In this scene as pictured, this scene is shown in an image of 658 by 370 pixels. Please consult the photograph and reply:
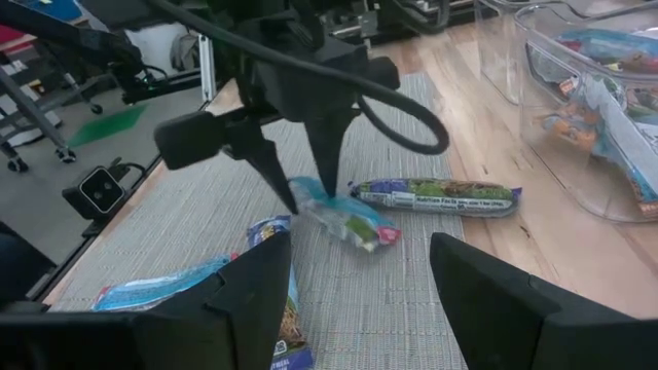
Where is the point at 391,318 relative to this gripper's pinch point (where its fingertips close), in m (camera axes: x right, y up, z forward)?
(0.029, -0.066, 0.104)

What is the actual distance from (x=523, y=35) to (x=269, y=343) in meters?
0.338

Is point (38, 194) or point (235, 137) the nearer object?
point (235, 137)

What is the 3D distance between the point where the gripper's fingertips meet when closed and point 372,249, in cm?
14.2

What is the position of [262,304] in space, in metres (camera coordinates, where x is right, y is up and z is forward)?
(-0.015, -0.027, 0.076)

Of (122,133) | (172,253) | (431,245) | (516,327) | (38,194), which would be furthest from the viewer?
(122,133)

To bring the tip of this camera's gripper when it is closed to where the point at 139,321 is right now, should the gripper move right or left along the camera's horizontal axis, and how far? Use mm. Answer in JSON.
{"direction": "left", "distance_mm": 31}

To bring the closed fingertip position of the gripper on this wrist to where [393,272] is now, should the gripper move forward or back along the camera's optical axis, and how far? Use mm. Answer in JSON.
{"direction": "forward", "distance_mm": 130}

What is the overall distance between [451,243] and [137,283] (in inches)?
10.51

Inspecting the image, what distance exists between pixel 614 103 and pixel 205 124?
286 millimetres

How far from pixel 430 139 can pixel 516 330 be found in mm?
314

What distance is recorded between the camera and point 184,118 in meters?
0.210

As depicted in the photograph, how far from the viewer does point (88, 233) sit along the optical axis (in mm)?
373

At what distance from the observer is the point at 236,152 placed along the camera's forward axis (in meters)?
0.230

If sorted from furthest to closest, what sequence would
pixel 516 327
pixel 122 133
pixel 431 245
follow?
pixel 122 133
pixel 431 245
pixel 516 327

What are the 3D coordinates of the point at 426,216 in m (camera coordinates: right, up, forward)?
(0.080, -0.024, 0.274)

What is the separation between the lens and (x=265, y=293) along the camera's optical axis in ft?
0.253

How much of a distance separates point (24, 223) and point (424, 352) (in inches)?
99.40

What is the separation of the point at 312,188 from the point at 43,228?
86.28 inches

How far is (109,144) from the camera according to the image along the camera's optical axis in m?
2.600

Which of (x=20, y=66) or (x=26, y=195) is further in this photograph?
(x=20, y=66)

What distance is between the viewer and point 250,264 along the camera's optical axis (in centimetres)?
7.9

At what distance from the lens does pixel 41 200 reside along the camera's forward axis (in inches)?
82.77

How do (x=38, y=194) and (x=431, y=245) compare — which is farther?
(x=38, y=194)

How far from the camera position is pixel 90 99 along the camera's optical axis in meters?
3.620

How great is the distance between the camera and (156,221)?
1.187ft

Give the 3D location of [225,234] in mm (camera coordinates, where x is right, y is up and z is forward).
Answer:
(-98, -46, 317)
